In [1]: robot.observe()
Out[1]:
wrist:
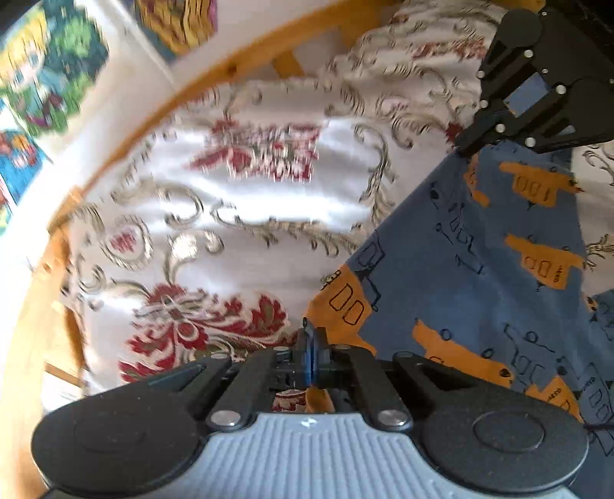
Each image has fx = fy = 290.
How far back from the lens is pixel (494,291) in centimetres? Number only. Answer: 20.3
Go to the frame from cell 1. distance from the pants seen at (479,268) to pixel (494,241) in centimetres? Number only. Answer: 3.5
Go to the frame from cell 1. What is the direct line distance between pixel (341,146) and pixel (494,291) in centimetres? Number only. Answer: 22.0
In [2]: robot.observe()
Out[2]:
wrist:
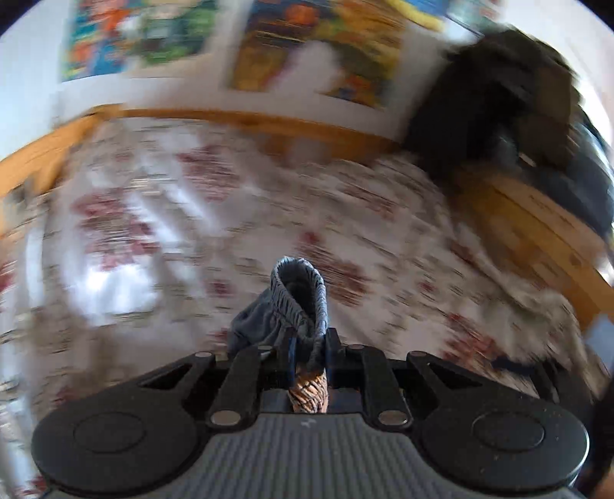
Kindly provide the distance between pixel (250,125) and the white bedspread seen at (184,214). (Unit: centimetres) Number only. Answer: 40.3
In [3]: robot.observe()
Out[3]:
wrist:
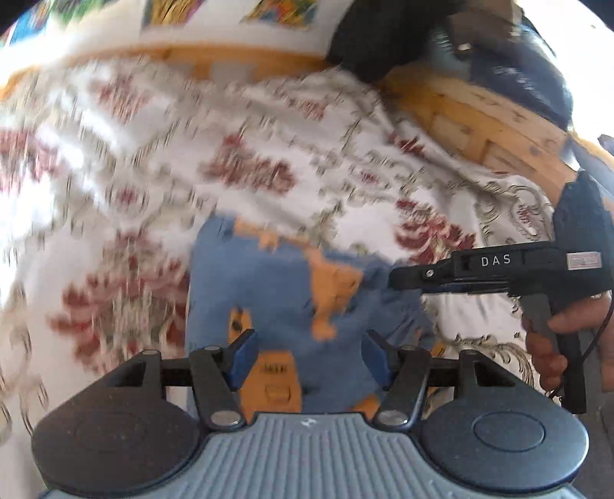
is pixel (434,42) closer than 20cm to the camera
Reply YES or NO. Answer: NO
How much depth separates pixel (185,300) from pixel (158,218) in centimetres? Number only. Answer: 7.8
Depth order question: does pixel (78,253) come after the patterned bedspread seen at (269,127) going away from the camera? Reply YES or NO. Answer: NO
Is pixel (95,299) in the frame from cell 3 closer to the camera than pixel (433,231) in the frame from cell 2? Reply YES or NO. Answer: YES
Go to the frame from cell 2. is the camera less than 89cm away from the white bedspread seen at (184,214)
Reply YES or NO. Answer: YES
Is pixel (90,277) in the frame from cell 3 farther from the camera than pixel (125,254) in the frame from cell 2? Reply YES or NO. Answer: NO
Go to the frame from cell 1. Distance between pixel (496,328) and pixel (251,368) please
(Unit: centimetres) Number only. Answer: 19.2
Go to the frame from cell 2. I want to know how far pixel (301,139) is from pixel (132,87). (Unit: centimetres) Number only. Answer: 55.6
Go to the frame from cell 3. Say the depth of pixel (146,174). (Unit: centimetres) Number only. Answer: 36.1
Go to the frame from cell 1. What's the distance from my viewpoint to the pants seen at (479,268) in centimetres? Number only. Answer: 22.2
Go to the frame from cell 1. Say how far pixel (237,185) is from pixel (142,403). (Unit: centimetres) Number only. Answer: 26.1
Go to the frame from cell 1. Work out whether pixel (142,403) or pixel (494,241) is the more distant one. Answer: pixel (494,241)
